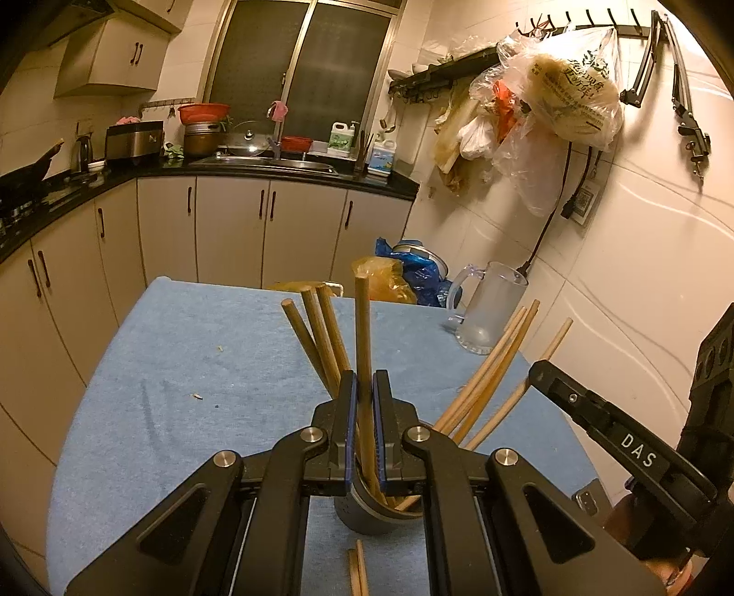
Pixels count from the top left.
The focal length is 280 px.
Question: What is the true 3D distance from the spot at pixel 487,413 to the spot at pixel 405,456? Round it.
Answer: 35 centimeters

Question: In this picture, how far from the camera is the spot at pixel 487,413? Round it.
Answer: 36 centimeters

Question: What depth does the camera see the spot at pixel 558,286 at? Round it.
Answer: 55 centimeters

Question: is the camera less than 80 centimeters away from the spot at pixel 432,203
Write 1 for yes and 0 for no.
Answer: 0

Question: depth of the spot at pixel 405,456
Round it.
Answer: 7 centimeters

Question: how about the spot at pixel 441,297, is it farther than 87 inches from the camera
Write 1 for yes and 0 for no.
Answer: 0

